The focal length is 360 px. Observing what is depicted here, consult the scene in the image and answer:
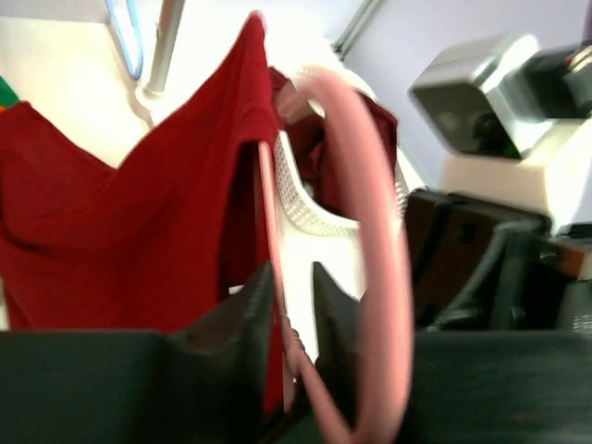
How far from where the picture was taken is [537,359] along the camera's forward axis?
0.032 metres

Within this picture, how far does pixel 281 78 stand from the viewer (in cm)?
59.3

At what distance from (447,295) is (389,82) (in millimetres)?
885

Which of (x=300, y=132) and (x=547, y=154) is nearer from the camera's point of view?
(x=547, y=154)

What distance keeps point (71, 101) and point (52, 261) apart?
0.256 meters

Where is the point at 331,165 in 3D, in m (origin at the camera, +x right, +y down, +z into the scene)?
(0.053, -0.093, 0.557)

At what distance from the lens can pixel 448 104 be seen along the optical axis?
138 millimetres

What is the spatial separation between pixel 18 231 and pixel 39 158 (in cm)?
9.5

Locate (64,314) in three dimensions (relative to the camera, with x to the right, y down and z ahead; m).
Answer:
(-0.233, 0.089, 0.357)

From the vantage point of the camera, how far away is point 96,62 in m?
0.552

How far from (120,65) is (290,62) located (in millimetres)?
364

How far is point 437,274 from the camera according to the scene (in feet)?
0.436

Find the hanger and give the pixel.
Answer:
(381, 240)

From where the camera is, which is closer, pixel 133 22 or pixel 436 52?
pixel 133 22

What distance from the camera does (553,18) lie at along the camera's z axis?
0.632 meters

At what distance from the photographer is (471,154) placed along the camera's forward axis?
15.3 cm

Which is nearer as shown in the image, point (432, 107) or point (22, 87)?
point (432, 107)

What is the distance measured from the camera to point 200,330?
0.079m
